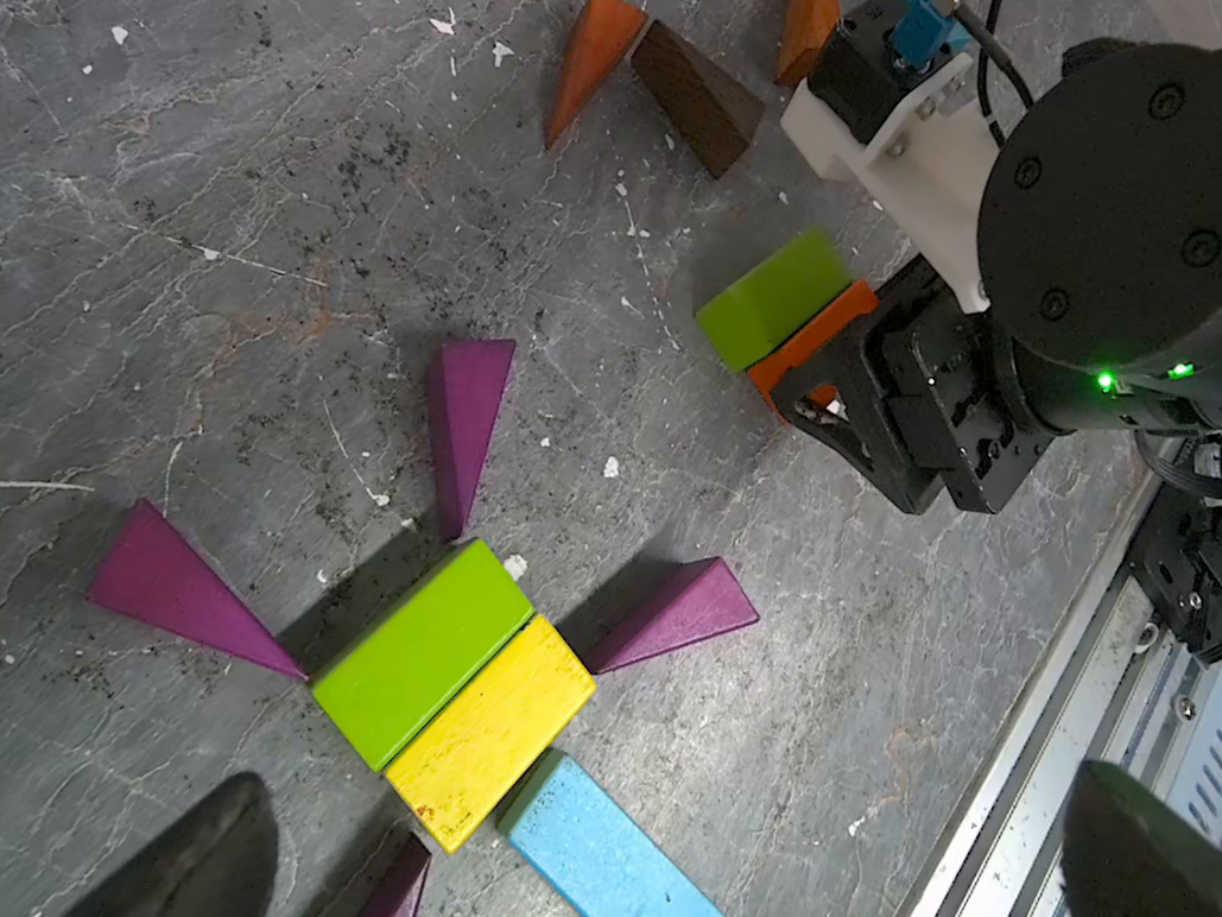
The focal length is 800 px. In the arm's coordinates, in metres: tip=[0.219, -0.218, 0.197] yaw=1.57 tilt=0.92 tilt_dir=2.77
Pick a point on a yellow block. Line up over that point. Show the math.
Yellow block: at (463, 763)
Going straight down, the gripper lands at: (440, 754)
Error right in the image ~ 0.007 m
Error up in the image ~ -0.002 m
Image right, in the arm's axes = (cos(yaw), sin(yaw)) = (cos(1.57), sin(1.57)) = (0.001, 1.000)
Image up, in the arm's axes = (-sin(yaw), cos(yaw)) = (-1.000, 0.001)
Move = error right * image right + error up * image up = 0.007 * (0.001, 1.000) + (-0.002) * (-1.000, 0.001) = (0.002, 0.007) m
Target = tip + move = (0.219, -0.218) + (0.002, 0.007) = (0.221, -0.211) m
Distance to move = sqrt(0.002**2 + 0.007**2) = 0.007 m
Lined up before the move (within 0.02 m)? 0.007 < 0.02, so yes
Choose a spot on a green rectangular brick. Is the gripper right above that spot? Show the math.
Green rectangular brick: at (455, 619)
Going straight down, the gripper lands at: (440, 754)
Error right in the image ~ 0.001 m
Error up in the image ~ 0.035 m
Image right, in the arm's axes = (cos(yaw), sin(yaw)) = (cos(1.57), sin(1.57)) = (0.001, 1.000)
Image up, in the arm's axes = (-sin(yaw), cos(yaw)) = (-1.000, 0.001)
Move = error right * image right + error up * image up = 0.001 * (0.001, 1.000) + 0.035 * (-1.000, 0.001) = (-0.035, 0.001) m
Target = tip + move = (0.219, -0.218) + (-0.035, 0.001) = (0.184, -0.217) m
Distance to move = sqrt((-0.035)**2 + 0.001**2) = 0.035 m
Lined up (within 0.02 m)? 0.035 >= 0.02, so no
